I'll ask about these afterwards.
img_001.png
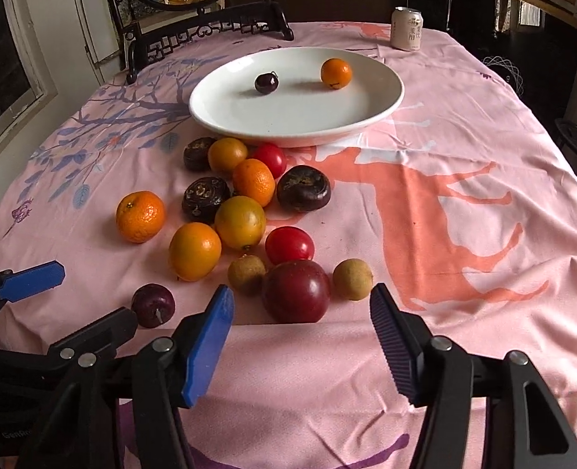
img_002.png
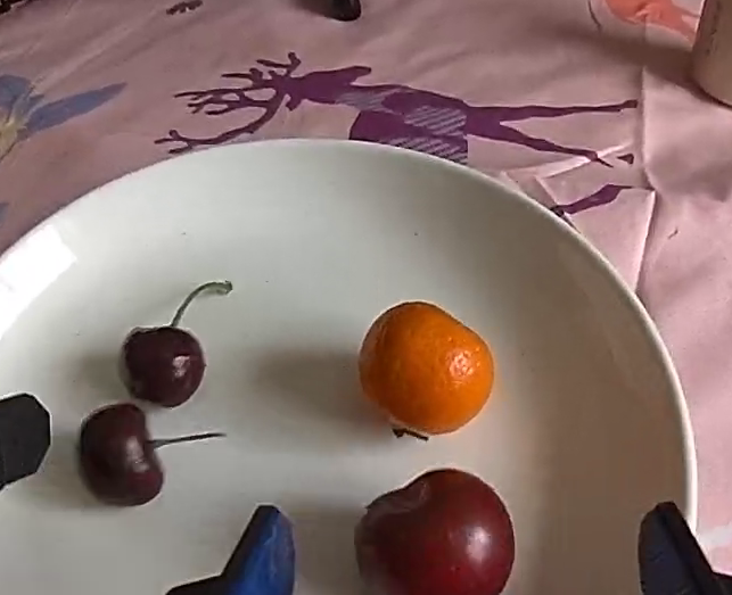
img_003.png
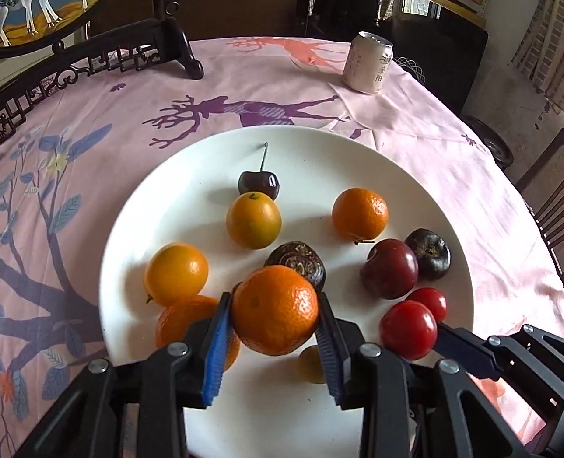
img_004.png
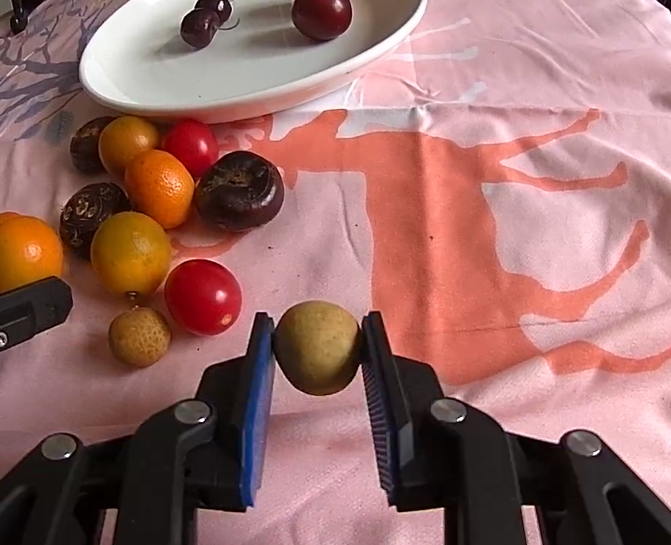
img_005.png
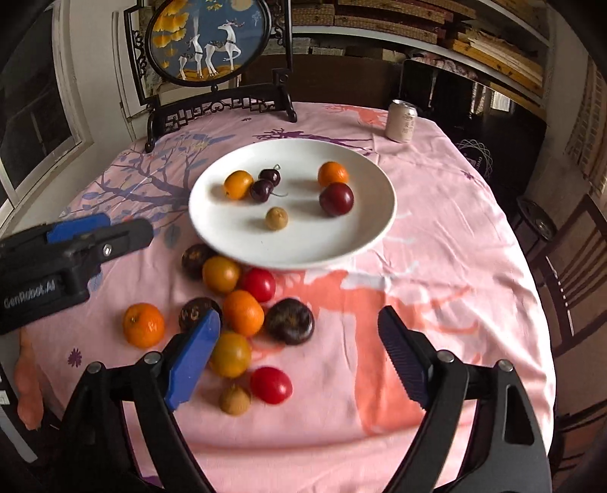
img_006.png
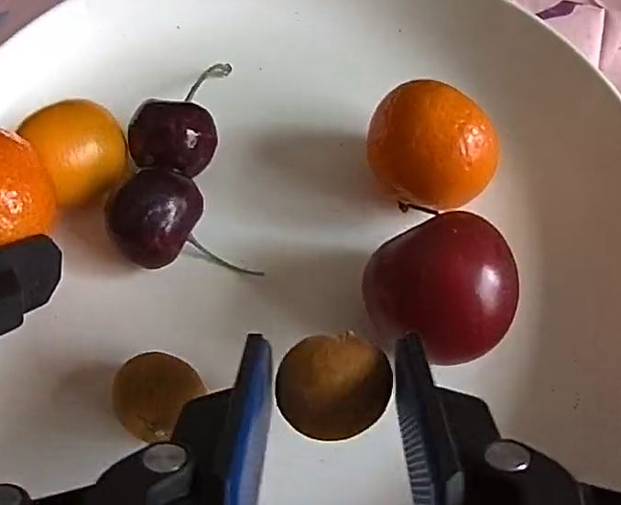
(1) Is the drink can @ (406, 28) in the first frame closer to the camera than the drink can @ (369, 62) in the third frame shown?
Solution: no
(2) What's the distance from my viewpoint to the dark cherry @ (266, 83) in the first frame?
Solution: 12.3 inches
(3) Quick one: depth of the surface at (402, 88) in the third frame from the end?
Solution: 9.6 inches
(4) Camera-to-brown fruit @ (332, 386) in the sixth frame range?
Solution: 4.3 inches
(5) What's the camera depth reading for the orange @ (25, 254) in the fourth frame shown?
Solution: 5.7 inches
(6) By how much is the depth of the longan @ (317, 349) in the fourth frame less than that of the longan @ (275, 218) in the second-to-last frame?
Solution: 5.3 inches
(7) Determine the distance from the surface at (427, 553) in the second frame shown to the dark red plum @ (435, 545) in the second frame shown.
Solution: 0.1 inches
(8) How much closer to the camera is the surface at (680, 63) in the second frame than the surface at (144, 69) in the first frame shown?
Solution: 5.5 inches
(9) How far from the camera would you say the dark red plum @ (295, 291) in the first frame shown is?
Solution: 5.7 inches
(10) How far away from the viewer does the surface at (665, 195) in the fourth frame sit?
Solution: 6.7 inches
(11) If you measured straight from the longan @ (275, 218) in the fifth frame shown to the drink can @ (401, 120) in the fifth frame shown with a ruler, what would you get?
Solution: 14.7 inches
